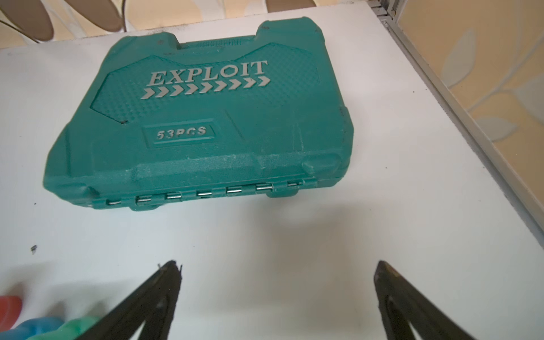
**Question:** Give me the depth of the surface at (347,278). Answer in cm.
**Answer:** 15.2 cm

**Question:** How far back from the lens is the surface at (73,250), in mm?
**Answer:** 168 mm

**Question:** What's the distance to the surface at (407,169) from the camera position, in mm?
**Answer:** 193 mm

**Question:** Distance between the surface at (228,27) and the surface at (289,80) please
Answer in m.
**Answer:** 0.242 m

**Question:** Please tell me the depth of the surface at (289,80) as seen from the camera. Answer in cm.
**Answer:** 18.2 cm

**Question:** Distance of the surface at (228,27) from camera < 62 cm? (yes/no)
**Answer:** Yes

